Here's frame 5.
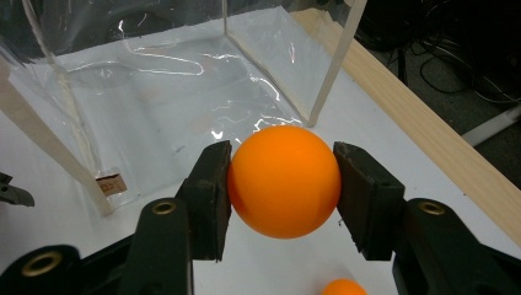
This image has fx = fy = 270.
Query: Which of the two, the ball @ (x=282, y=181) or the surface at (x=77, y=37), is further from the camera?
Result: surface at (x=77, y=37)
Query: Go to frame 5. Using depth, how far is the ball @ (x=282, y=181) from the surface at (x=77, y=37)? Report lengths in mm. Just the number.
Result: 362
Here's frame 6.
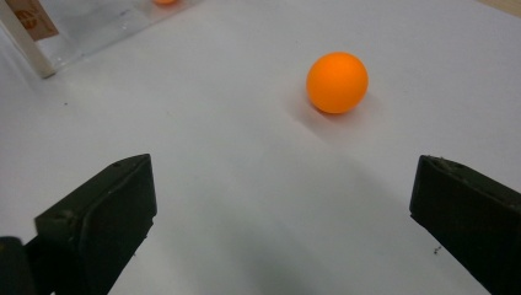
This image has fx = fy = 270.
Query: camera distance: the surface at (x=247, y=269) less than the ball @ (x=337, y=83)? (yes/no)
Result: Yes.
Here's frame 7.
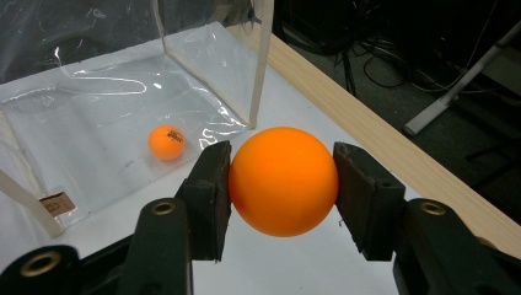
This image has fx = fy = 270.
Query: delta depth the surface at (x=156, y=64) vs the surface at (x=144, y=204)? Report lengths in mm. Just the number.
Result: 125
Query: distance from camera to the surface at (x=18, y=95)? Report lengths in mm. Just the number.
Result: 336
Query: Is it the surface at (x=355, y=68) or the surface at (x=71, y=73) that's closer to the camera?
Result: surface at (x=71, y=73)
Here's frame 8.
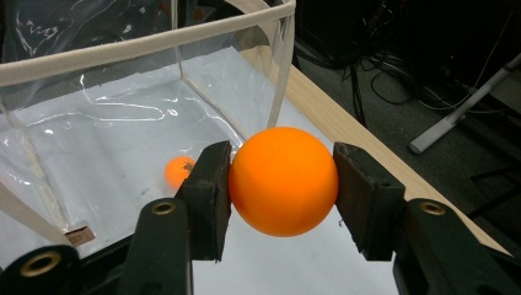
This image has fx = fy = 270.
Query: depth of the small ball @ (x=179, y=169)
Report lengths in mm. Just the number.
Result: 301
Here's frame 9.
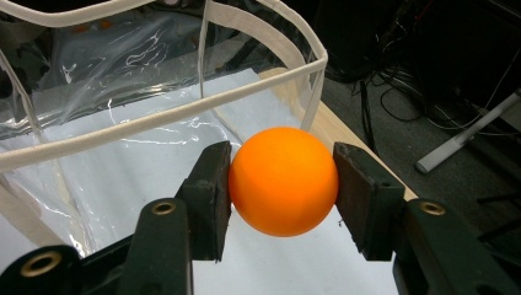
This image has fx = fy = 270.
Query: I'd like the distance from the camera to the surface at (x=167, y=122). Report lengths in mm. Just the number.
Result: 158
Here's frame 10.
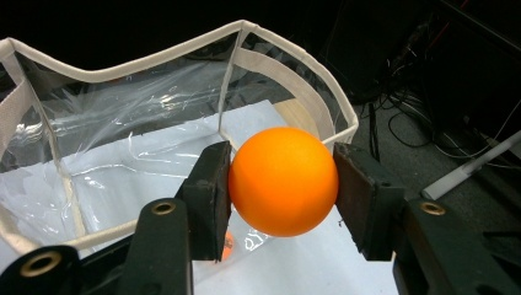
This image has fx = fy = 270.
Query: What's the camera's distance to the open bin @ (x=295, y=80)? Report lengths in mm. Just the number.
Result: 314
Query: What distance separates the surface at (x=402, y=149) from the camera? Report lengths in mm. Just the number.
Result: 1458
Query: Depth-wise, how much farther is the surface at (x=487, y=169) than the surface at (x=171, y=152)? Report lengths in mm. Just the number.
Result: 1086
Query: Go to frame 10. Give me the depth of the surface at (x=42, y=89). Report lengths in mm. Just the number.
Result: 238
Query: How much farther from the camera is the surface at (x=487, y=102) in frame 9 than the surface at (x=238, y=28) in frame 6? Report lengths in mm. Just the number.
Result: 1214
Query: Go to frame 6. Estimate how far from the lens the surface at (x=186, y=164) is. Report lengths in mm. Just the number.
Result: 173
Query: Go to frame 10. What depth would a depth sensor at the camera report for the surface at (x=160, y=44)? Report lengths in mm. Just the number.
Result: 1011
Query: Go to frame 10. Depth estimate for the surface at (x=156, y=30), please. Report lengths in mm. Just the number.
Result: 963
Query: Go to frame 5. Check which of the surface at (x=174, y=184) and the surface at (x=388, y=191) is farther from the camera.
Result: surface at (x=174, y=184)
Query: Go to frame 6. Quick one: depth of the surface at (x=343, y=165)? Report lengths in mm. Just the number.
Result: 171
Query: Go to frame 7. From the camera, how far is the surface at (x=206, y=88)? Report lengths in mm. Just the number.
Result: 395
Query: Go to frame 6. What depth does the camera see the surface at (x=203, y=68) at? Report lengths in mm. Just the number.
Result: 217
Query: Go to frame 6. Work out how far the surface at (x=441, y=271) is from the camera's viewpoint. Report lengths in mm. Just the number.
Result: 139
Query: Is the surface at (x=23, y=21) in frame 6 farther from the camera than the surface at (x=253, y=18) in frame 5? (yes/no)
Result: No.
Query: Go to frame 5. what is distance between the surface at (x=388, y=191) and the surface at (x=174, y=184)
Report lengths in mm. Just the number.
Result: 241
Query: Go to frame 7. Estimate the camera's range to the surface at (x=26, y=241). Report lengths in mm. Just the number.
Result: 247
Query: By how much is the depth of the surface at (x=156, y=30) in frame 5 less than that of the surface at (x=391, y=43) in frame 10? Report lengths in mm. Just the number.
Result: 932
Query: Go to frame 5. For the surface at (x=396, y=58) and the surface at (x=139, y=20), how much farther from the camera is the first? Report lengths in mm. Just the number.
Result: 1116
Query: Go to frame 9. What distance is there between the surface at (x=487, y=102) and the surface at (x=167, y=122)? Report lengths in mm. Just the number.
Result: 1854
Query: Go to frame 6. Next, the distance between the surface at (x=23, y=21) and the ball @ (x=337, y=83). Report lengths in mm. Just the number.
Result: 216
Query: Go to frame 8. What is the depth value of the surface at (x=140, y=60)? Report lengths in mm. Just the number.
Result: 406
